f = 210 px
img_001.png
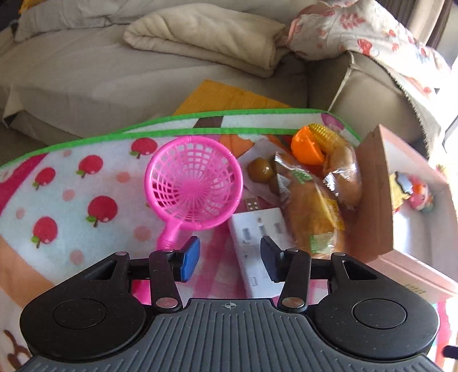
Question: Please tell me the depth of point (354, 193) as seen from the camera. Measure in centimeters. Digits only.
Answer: 19.7

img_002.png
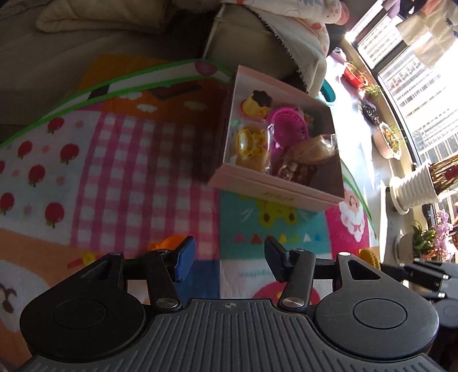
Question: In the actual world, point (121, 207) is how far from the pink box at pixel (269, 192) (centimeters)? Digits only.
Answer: 19.0

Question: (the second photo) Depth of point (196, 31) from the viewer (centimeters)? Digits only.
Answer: 51.7

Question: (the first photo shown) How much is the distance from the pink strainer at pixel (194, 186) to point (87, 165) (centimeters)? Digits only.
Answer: 11.7

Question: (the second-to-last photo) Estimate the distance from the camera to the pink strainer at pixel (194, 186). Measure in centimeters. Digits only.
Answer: 19.4

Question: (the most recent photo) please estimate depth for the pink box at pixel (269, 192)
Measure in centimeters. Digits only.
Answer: 28.1

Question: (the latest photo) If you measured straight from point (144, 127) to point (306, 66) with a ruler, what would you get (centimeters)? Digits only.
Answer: 30.1

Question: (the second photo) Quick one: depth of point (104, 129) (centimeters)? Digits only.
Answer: 25.7

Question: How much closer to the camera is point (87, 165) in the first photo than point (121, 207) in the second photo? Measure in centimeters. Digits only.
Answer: 5.3

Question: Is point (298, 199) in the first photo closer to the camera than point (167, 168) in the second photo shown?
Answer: Yes

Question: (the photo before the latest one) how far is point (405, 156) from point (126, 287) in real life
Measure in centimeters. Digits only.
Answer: 36.2

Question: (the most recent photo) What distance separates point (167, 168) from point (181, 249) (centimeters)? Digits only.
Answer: 19.0

